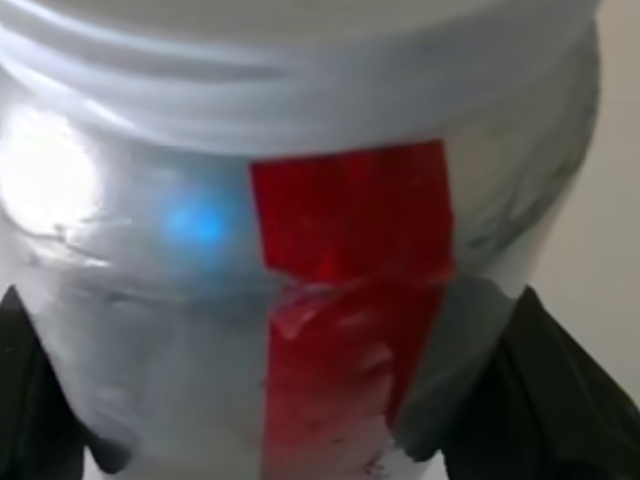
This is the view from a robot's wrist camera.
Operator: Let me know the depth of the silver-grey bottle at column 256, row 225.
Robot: 5.4 cm.
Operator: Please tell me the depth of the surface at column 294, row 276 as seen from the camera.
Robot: Approximately 5.6 cm.
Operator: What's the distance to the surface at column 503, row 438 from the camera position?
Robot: It's about 8.7 cm away.
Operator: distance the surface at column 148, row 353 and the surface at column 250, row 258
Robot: My estimate is 1.6 cm.
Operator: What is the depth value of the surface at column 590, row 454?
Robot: 7.9 cm from the camera.
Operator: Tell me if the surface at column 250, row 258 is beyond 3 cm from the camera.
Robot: Yep
